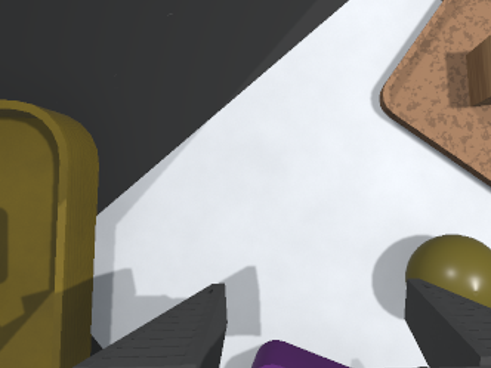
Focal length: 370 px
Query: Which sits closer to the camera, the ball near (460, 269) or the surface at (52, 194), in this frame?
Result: ball near (460, 269)
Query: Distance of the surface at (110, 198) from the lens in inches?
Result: 10.9
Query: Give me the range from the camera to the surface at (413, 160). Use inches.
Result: 9.6
